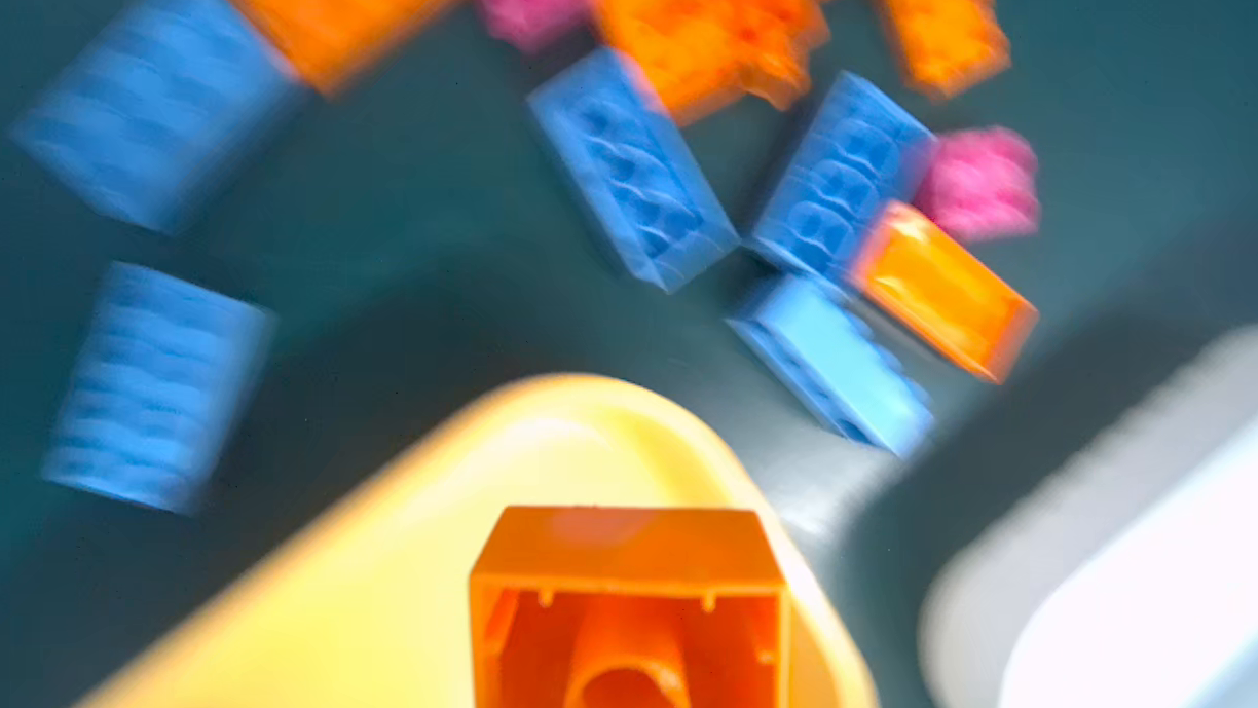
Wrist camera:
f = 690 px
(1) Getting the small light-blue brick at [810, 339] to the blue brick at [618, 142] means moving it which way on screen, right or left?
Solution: left
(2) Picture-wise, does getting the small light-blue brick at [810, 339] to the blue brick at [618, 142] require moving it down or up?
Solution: up
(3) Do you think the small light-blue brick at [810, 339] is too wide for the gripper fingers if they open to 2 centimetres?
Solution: yep
